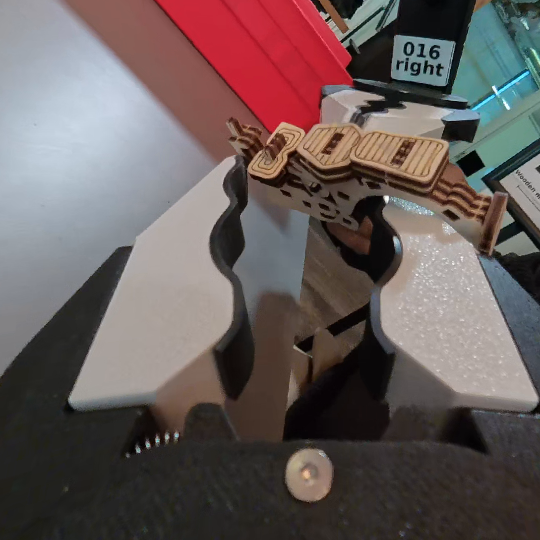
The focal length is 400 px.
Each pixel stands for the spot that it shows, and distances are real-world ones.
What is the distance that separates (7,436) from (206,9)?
382 mm

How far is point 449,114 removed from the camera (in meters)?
0.18

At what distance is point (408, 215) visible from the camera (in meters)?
0.10

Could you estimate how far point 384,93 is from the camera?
0.22 meters

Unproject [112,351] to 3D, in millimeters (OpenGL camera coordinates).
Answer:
(-26, -13, -77)

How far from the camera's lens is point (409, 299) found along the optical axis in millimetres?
79

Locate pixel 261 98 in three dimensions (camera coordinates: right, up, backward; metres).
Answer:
(-0.008, 0.177, -0.387)

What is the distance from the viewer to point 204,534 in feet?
0.17

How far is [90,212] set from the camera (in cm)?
18.5

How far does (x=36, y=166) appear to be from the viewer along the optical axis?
0.572 feet

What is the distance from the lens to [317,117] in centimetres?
38.4

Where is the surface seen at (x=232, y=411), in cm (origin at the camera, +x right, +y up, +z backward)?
(-1.5, -6.0, -19.5)

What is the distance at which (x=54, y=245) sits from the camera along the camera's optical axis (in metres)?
0.17
